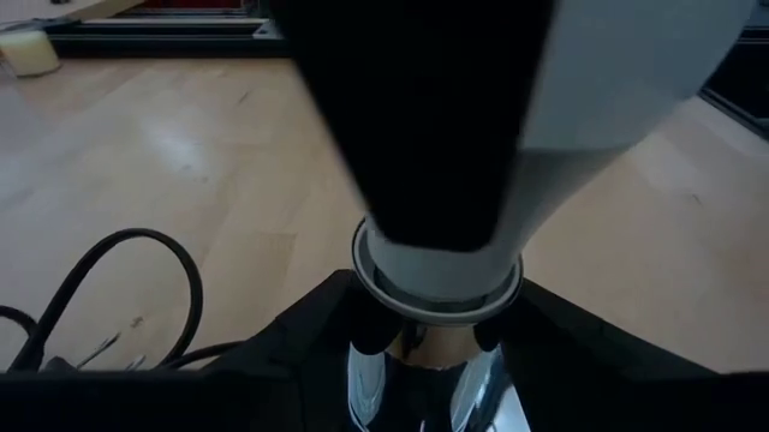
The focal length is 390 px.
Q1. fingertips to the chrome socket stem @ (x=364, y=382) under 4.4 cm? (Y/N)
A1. Y

